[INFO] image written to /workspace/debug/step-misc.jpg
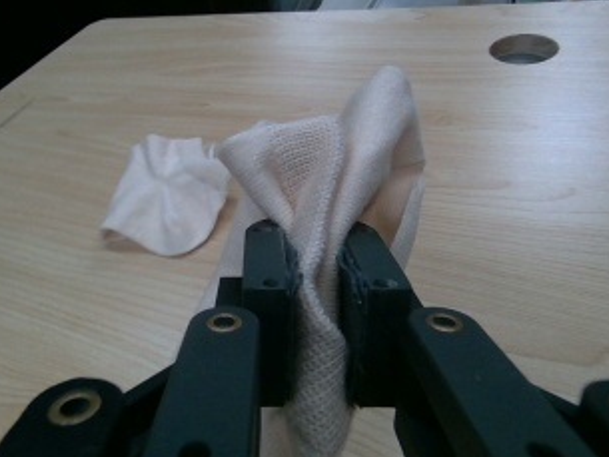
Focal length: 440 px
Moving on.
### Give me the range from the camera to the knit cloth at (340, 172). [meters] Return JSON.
{"estimate_m": 0.099}

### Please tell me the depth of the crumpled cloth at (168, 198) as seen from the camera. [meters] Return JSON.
{"estimate_m": 0.280}

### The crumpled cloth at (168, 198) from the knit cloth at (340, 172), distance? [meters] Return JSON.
{"estimate_m": 0.206}

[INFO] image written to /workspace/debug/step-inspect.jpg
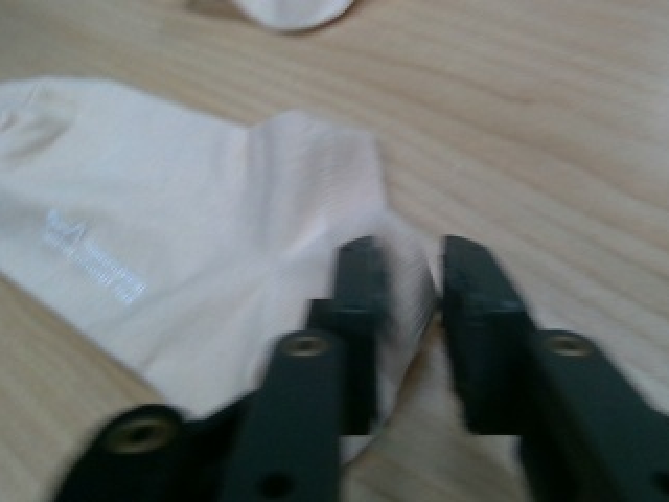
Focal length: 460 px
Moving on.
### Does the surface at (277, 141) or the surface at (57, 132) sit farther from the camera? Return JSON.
{"estimate": "surface at (57, 132)"}

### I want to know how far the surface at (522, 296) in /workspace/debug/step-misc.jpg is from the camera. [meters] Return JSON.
{"estimate_m": 0.218}

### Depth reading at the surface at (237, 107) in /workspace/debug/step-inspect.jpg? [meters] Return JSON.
{"estimate_m": 0.166}

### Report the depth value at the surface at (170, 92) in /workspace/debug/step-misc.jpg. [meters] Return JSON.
{"estimate_m": 0.418}

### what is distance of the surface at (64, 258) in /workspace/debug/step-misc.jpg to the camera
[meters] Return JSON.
{"estimate_m": 0.286}

